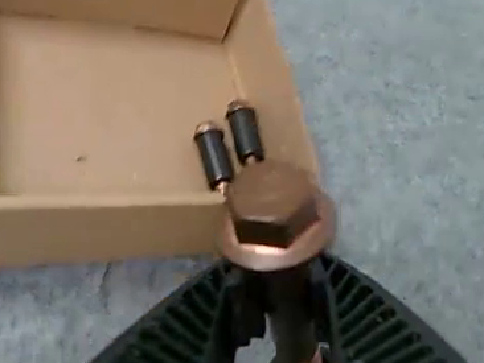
Prompt: What's the grasp width for the bolt seen at 273,206? Answer in a sentence.
Response: I'd estimate 1.7 centimeters.

Prompt: Need depth of the cardboard box from the camera. Tell me briefly.
Response: About 42.5 centimeters.

Prompt: Based on this photo, what's the distance between the bolt seen at 273,206 and the cardboard box seen at 78,57? Tell me briefly.
Response: Roughly 35.8 centimeters.

